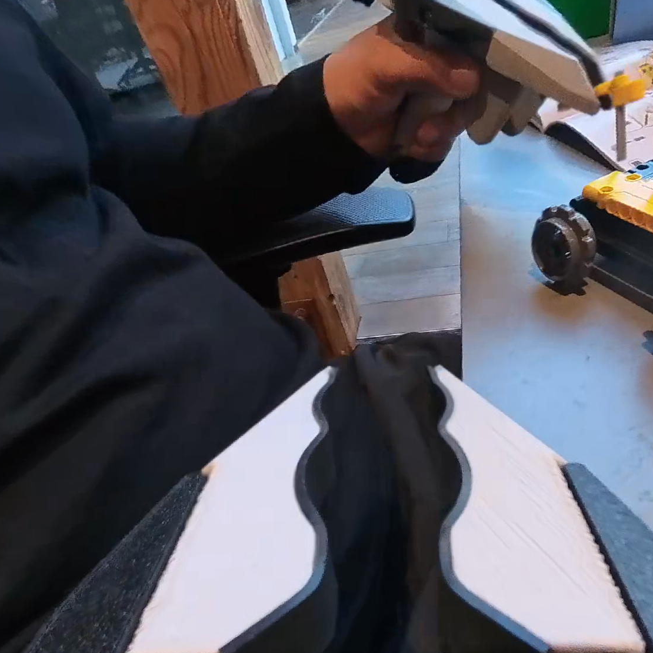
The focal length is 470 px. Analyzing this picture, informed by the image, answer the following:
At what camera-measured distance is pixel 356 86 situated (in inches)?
13.13

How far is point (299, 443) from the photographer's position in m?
0.100

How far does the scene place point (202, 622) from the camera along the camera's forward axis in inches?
2.43

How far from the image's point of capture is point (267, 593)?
6.5cm

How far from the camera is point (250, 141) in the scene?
37.2 cm

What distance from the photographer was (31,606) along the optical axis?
0.134 metres

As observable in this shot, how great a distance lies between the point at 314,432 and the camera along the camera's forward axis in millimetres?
104

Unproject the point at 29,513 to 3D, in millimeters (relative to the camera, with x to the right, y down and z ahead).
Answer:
(-86, 57, 144)

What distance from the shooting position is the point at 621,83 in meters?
0.241

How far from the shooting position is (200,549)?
75 mm
